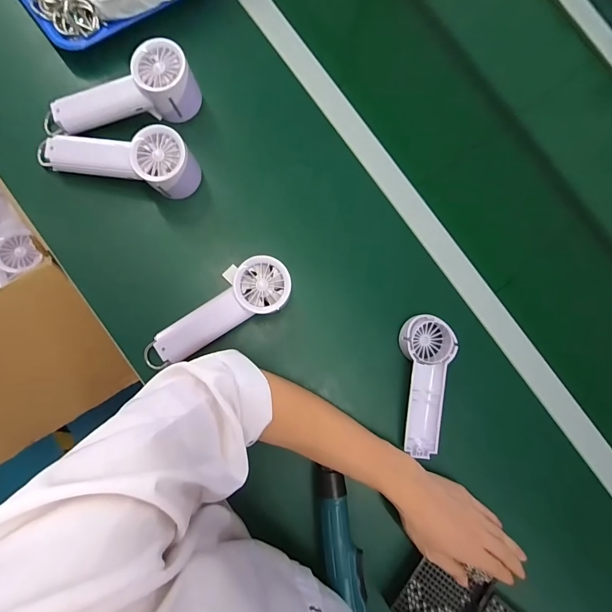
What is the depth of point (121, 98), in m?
0.389
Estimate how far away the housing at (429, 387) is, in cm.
42.9
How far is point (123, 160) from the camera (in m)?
0.383
